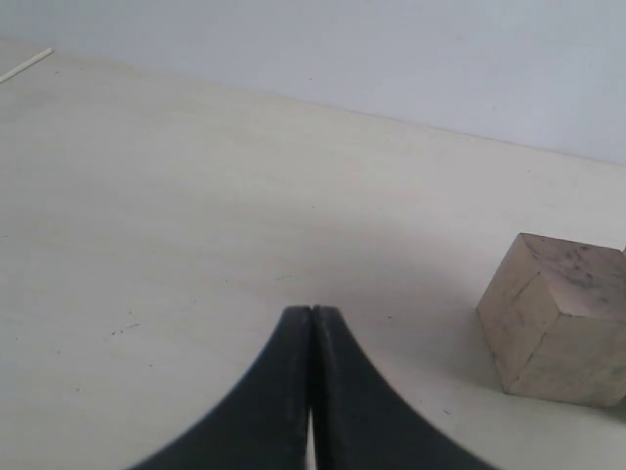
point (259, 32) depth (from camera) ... 63cm.
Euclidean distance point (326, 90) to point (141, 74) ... 25cm.
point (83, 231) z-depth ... 39cm.
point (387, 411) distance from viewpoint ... 7cm.
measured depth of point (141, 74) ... 65cm.
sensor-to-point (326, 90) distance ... 65cm.
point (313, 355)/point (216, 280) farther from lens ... Point (216, 280).
